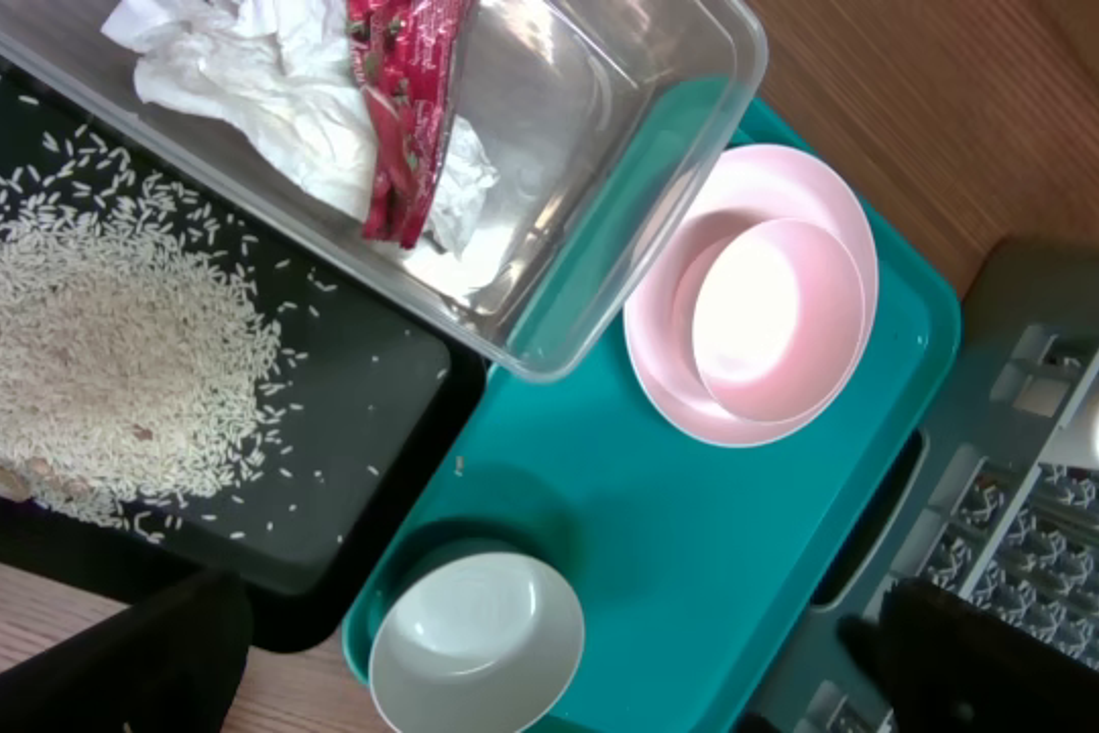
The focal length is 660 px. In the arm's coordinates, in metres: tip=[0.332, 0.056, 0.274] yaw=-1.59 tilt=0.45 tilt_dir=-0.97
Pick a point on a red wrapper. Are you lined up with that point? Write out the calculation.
Red wrapper: at (406, 31)
Where the gripper would land: (373, 329)
Gap right in the picture ≈ 0.014 m
Gap up in the picture ≈ 0.136 m
Picture right, in the arm's axes = (cos(yaw), sin(yaw)) = (cos(-1.59), sin(-1.59)) = (-0.019, -1.000)
Picture up, in the arm's axes = (-sin(yaw), cos(yaw)) = (1.000, -0.019)
Move = gap right · picture right + gap up · picture up = 0.014 · (-0.019, -1.000) + 0.136 · (1.000, -0.019) = (0.136, -0.017) m
Goal = tip + move = (0.332, 0.056) + (0.136, -0.017) = (0.468, 0.039) m
Distance to move = √(0.136² + (-0.017)²) = 0.137 m
Lined up (within 0.02 m)? 0.137 ≥ 0.02, so no
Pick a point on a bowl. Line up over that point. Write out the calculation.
Bowl: at (780, 332)
Where the gripper would land: (373, 329)
Gap right in the picture ≈ 0.257 m
Gap up in the picture ≈ -0.011 m
Picture right, in the arm's axes = (cos(yaw), sin(yaw)) = (cos(-1.59), sin(-1.59)) = (-0.019, -1.000)
Picture up, in the arm's axes = (-sin(yaw), cos(yaw)) = (1.000, -0.019)
Move = gap right · picture right + gap up · picture up = 0.257 · (-0.019, -1.000) + (-0.011) · (1.000, -0.019) = (-0.016, -0.257) m
Goal = tip + move = (0.332, 0.056) + (-0.016, -0.257) = (0.316, -0.201) m
Distance to move = √((-0.016)² + (-0.257)²) = 0.257 m
Lined up before the move (within 0.02 m)? 0.257 ≥ 0.02, so no
